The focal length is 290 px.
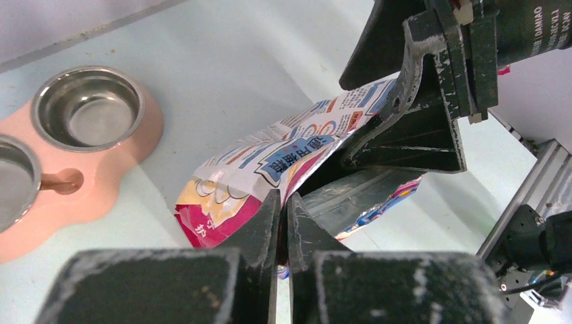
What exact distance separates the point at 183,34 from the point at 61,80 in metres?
0.219

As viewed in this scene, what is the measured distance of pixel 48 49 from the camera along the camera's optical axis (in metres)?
0.464

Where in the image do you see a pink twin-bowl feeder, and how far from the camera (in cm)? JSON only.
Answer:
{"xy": [115, 172], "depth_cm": 39.4}

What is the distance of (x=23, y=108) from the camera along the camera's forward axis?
0.369 metres

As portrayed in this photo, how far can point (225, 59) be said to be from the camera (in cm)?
52.8

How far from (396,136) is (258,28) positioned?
48.7 cm

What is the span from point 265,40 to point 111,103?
299mm

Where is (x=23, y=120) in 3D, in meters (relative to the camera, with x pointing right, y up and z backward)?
(-0.335, 0.054, -0.364)

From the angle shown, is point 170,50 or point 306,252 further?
point 170,50

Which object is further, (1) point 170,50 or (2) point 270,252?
(1) point 170,50

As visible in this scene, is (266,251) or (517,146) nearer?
(266,251)

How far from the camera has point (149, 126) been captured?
41.9 centimetres

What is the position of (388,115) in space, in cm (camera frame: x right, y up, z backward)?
(5.7, 2.7, -16.4)

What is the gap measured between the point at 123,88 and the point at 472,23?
451mm

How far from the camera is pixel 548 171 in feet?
2.015

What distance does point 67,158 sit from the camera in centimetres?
35.9

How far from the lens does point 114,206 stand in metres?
0.398

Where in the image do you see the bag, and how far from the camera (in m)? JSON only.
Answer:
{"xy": [270, 162], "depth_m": 0.217}

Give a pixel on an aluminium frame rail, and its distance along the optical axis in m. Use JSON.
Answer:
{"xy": [532, 182], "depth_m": 0.593}

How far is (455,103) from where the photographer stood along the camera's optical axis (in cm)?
13.1
